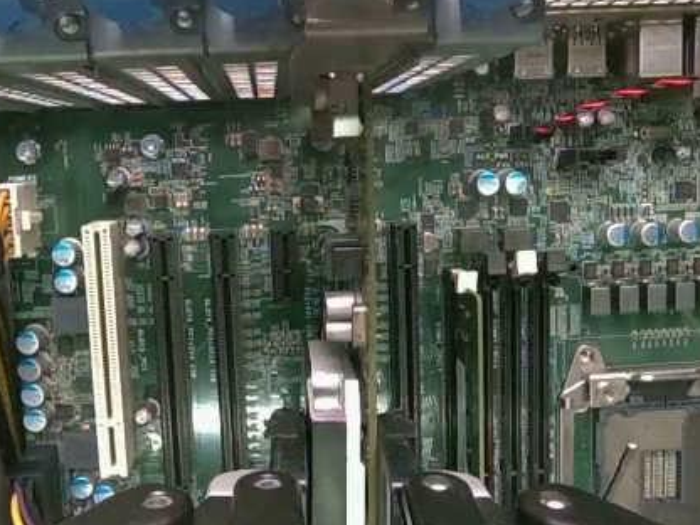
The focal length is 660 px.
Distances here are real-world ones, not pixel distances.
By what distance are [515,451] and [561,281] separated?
65 millimetres

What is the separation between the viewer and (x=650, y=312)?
9.97 inches

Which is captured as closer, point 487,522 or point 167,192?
point 487,522

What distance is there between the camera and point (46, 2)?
0.110 m

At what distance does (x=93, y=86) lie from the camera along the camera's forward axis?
0.153 m

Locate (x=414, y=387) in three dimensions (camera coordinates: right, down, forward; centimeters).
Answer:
(2.3, 4.4, 24.3)

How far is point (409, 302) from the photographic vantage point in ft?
0.778

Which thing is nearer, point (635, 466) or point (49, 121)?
point (49, 121)

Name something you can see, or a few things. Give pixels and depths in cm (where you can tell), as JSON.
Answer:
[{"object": "motherboard", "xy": [222, 226], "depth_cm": 23.0}, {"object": "gpu", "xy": [337, 418]}]

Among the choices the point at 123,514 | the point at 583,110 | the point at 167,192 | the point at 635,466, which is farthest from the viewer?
the point at 635,466

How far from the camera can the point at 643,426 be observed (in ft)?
0.846

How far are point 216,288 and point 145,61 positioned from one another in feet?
0.390

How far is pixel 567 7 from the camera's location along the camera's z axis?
0.634 ft

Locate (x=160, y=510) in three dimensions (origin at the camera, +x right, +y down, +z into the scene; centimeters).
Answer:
(-2.7, 3.5, 9.5)

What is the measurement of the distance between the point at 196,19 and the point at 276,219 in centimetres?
12.1

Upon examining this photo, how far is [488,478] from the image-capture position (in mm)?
254

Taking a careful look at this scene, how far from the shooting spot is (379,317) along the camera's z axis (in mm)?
239

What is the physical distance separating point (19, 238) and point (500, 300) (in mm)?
164
